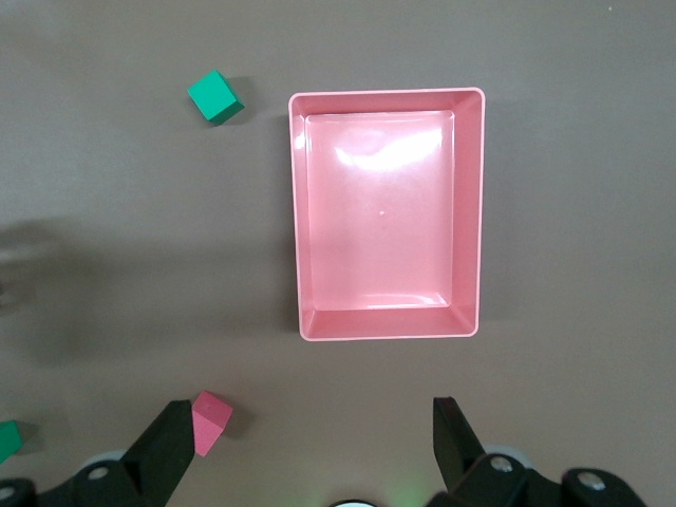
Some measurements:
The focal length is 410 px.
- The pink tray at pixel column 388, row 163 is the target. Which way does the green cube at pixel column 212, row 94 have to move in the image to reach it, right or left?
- right
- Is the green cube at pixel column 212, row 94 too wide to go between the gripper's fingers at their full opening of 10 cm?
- no
